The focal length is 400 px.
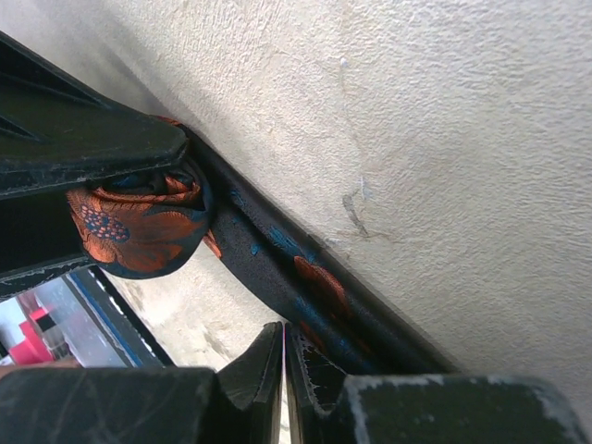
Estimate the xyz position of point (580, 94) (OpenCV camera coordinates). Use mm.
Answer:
(41, -18, 59)

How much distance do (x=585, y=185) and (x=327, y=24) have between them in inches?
2.15

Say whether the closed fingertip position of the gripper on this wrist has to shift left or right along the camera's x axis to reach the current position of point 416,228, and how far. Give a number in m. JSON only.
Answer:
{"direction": "right", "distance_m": 0.032}

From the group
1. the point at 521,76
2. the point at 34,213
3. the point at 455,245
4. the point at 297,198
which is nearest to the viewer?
the point at 521,76

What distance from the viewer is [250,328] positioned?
0.589 ft

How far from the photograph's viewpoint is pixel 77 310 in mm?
475

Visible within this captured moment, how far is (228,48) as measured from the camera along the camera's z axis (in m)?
0.103

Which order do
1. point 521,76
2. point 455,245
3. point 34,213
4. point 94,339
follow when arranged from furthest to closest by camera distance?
point 94,339 > point 34,213 > point 455,245 > point 521,76

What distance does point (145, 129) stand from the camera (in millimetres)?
120

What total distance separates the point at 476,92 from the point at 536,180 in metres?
0.018

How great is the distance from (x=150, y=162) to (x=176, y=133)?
0.046ft

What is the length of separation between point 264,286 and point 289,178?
0.140ft

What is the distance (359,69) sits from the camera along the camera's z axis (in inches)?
3.19

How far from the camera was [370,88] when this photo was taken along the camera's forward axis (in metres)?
0.081

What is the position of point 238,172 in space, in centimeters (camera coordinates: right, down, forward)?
(-1.8, -1.6, 12.7)

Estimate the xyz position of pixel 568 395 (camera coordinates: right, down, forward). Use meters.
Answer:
(0.057, 0.036, 0.084)

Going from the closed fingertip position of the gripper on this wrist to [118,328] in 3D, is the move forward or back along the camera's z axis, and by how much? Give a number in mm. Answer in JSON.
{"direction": "forward", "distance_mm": 216}

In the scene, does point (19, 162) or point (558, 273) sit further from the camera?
point (19, 162)

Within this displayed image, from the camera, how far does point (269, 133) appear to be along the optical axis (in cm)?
10.8

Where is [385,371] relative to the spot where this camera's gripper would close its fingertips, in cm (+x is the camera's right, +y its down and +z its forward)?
(3.0, 0.5, -3.1)

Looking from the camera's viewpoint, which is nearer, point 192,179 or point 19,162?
point 19,162

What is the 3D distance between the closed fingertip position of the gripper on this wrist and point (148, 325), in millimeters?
199

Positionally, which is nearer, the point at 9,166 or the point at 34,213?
the point at 9,166

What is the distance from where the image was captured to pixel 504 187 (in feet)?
0.238

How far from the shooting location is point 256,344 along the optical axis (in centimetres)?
11.1

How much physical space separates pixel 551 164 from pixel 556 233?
0.042 feet

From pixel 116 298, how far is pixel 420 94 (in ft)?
1.065
